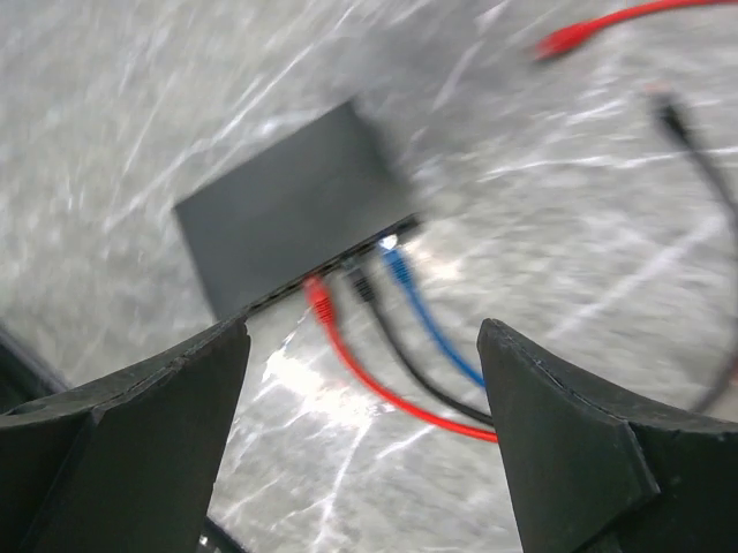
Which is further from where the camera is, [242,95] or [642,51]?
[242,95]

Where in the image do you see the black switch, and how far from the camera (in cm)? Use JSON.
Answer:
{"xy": [288, 202], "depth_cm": 31.9}

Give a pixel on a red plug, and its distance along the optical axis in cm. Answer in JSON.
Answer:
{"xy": [321, 300], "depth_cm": 31.0}

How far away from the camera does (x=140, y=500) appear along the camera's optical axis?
8.4cm

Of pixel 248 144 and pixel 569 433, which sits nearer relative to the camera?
pixel 569 433

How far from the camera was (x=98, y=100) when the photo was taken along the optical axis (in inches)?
16.26

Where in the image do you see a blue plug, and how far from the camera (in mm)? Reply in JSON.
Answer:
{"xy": [397, 267], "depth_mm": 309}

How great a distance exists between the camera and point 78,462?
0.07m

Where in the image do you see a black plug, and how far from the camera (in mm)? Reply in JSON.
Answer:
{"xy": [360, 286], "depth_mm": 308}

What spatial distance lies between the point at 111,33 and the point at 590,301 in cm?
47.9

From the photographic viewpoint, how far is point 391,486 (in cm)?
29.2

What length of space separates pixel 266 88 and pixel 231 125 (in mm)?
42

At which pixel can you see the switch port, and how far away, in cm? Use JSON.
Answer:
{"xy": [277, 295], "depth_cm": 32.3}

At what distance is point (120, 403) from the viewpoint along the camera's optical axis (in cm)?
7.9

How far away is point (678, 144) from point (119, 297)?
42.6 cm

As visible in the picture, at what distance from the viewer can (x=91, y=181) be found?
1.303 ft

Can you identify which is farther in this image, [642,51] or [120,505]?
[642,51]

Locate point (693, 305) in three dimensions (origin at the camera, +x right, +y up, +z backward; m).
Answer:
(0.192, -0.019, -0.272)

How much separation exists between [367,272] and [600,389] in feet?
0.80

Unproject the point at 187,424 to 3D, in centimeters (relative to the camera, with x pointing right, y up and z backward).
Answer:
(-4.3, -3.4, -10.3)

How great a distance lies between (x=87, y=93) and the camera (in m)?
0.42

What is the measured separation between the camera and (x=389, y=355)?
1.013ft
